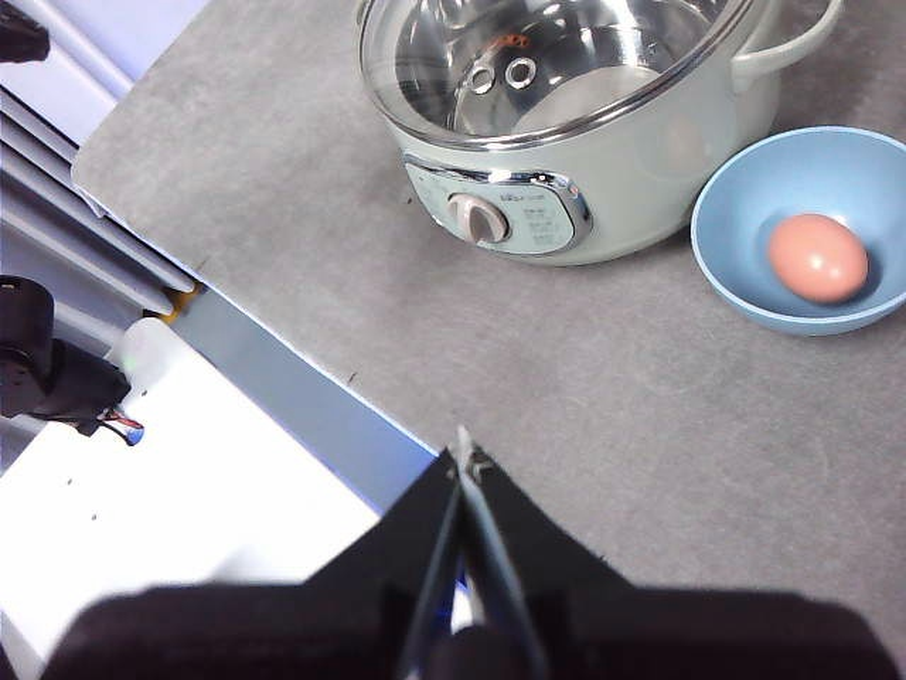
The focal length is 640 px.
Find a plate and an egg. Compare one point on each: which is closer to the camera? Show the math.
Plate: pixel (738, 241), depth ≈ 37.8 cm
Egg: pixel (816, 257), depth ≈ 34.2 cm
Compare the depths: 34.2 < 37.8
Answer: egg
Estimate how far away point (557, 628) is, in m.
0.063
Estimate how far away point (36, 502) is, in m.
0.530
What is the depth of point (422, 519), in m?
0.097
